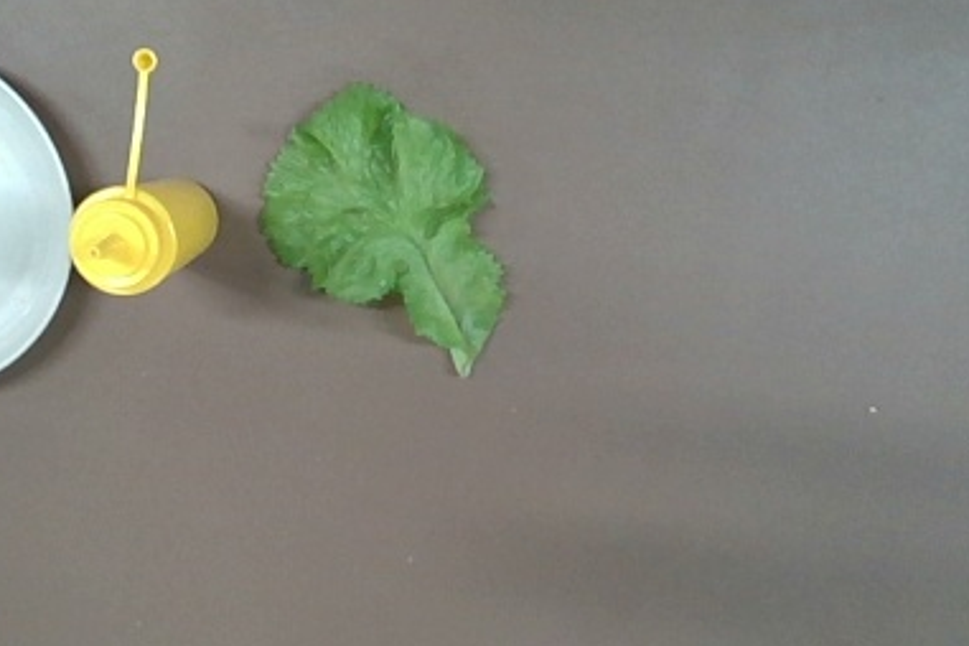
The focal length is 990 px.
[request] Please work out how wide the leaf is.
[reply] about 14.3 cm
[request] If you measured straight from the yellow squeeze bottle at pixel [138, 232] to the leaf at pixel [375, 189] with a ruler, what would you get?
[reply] about 17.2 cm
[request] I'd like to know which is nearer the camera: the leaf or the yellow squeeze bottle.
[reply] the yellow squeeze bottle
